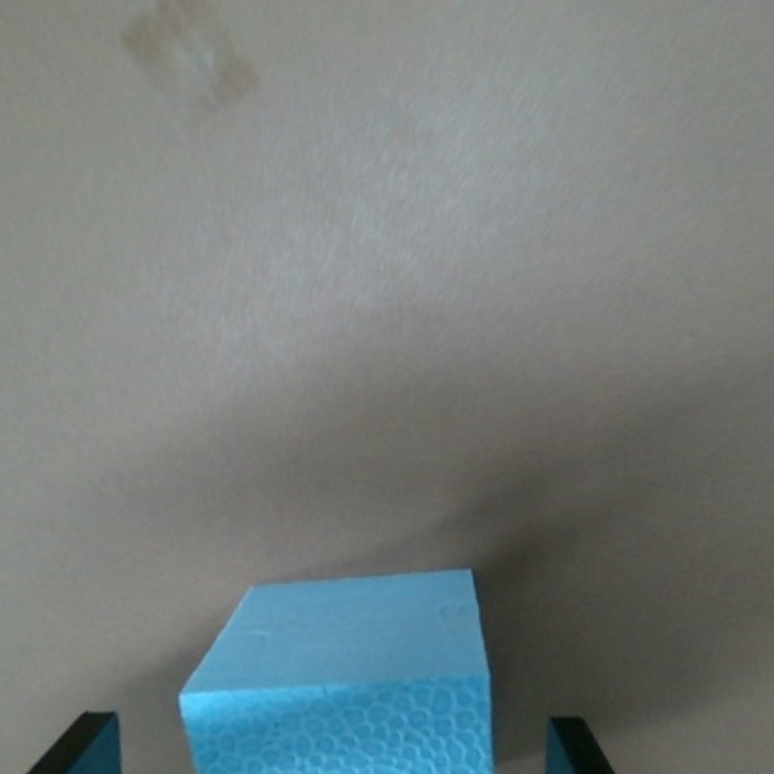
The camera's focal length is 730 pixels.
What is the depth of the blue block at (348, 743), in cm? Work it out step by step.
Real size ~ 5.5 cm
Opposite edges: (195, 755), (490, 732)
Size in the image = sqrt((490 - 195)**2 + (755 - 732)**2) = 296 px
Distance from the camera = focal length * real size / size in the image = 730 * 5.5 / 296 = 13.6 cm
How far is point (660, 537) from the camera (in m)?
0.187
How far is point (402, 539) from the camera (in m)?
0.190
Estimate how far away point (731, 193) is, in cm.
17.2
